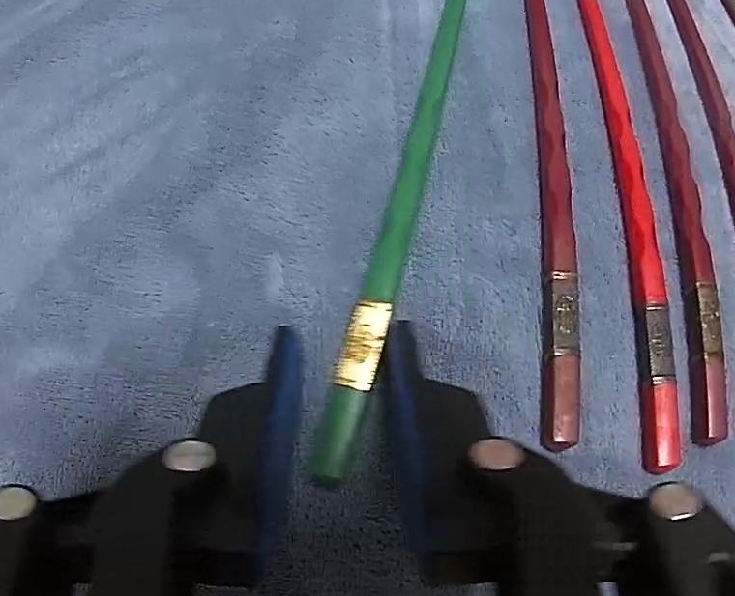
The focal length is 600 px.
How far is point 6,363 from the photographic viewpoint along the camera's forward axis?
0.397 ft

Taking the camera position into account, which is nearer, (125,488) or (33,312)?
(125,488)

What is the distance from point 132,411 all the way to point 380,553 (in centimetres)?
5.9

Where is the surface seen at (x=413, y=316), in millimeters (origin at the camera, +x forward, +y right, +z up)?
(132, 10, -4)

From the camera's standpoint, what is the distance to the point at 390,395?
119 millimetres

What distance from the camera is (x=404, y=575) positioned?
0.112 metres

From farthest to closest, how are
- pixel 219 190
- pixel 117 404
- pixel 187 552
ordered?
pixel 219 190
pixel 117 404
pixel 187 552

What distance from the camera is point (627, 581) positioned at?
0.238ft

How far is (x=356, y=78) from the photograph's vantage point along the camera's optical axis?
0.155 metres

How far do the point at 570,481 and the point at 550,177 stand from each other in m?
0.089

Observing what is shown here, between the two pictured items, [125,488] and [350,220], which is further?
[350,220]

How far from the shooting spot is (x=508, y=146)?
15.0 cm

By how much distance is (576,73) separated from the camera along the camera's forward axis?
162 millimetres

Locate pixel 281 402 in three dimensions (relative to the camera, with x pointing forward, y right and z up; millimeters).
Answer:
(98, -14, -18)

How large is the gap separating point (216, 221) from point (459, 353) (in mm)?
64

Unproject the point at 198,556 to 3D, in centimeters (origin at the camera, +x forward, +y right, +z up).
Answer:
(6.9, -2.1, -3.4)

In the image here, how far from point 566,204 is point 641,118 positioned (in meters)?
0.045

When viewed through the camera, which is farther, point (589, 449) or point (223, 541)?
point (589, 449)

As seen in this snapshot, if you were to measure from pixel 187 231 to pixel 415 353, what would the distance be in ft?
0.201

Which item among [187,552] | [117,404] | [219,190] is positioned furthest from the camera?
[219,190]

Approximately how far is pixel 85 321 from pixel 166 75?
0.244ft

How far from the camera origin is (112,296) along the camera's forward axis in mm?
129

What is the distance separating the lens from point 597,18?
16.8cm
